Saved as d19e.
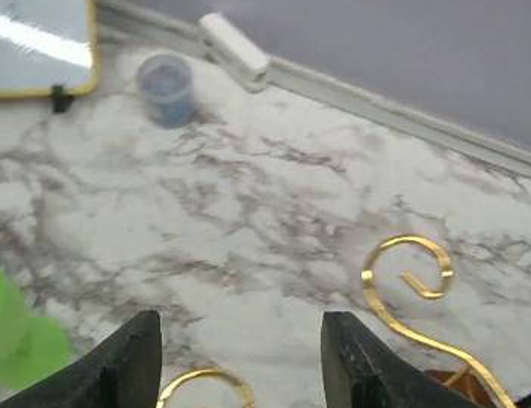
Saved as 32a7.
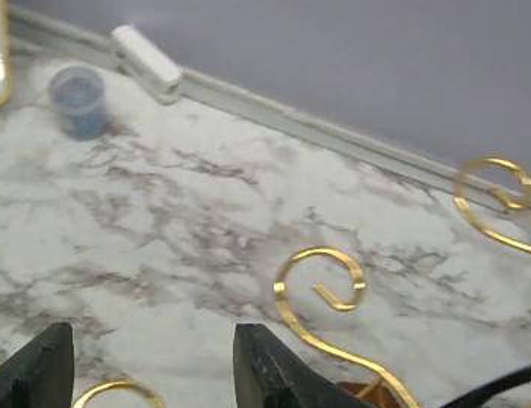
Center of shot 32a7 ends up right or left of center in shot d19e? right
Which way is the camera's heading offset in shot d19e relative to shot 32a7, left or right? left
